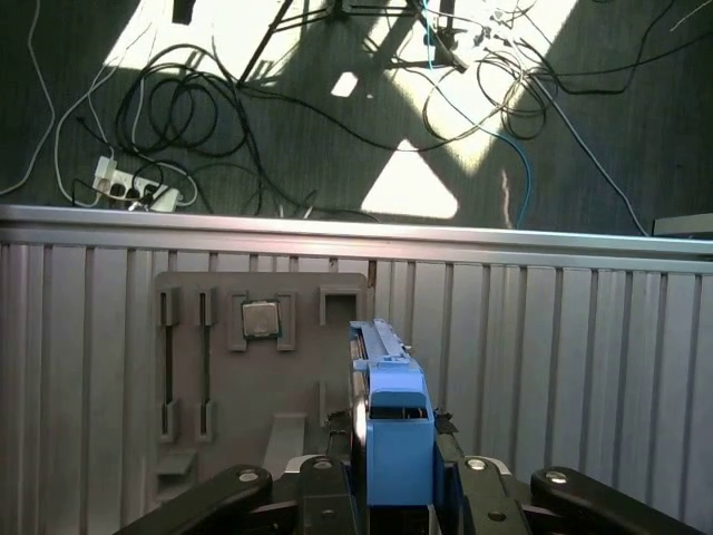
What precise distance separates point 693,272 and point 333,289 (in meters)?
0.39

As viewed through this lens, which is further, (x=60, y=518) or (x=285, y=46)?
(x=285, y=46)

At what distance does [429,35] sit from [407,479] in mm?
1364

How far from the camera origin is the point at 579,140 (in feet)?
4.27

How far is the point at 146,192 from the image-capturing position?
122.1 centimetres

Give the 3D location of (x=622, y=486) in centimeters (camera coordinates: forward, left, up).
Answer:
(47.6, -29.1, -23.3)

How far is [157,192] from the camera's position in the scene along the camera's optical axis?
4.015 feet

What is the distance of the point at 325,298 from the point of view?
1.420ft

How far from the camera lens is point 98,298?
42.8 centimetres

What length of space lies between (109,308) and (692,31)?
5.599ft

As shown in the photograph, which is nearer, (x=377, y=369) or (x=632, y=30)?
(x=377, y=369)

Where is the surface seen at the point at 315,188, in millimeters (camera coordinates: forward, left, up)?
(1254, 115, 239)

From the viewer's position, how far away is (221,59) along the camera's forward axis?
122.4 centimetres

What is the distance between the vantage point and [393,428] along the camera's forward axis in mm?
133

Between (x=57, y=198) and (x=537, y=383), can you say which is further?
(x=57, y=198)

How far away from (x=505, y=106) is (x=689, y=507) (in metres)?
1.09

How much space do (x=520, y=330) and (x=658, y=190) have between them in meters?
1.18

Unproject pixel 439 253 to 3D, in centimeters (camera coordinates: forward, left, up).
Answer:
(45.3, -8.5, 2.0)

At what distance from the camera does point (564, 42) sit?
1.28 meters

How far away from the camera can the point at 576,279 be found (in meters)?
0.46

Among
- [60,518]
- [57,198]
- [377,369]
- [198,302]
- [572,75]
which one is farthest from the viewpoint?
[572,75]

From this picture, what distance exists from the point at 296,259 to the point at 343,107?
92.8cm

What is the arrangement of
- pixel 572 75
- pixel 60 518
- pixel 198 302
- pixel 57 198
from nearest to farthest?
pixel 198 302, pixel 60 518, pixel 57 198, pixel 572 75
